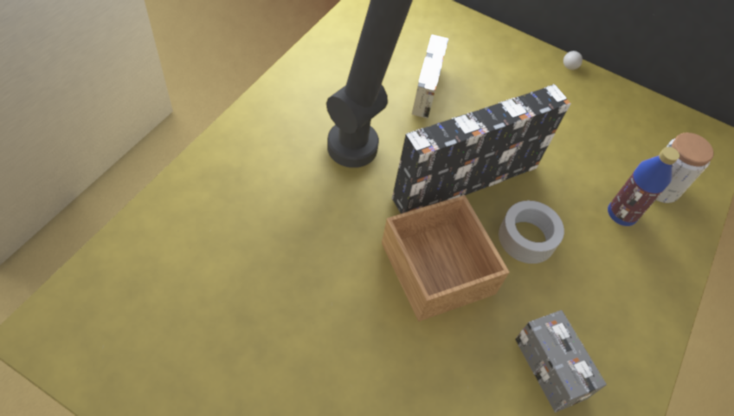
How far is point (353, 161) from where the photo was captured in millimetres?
1217

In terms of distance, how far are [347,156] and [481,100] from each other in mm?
370

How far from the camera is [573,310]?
110.4cm

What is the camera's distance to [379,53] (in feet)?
3.228

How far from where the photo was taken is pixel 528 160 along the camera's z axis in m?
1.232

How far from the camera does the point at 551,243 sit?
1.122 metres

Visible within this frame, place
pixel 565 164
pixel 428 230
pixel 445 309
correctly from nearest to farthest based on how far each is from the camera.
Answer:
pixel 445 309 → pixel 428 230 → pixel 565 164

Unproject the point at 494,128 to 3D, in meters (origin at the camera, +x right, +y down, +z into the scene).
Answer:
(0.225, -0.139, 1.065)

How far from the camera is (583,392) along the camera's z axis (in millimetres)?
942

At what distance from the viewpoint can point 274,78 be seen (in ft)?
4.458

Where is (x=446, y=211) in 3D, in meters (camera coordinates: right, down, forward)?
(0.147, 0.006, 1.127)

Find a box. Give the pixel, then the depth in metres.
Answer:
(559, 360), 0.967 metres

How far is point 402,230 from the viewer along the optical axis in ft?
3.677

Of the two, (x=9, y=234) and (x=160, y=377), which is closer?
(x=160, y=377)

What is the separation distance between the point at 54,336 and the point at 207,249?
0.282 m

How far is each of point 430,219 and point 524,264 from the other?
0.654ft

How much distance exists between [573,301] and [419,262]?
29.1 centimetres

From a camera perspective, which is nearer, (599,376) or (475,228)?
(599,376)
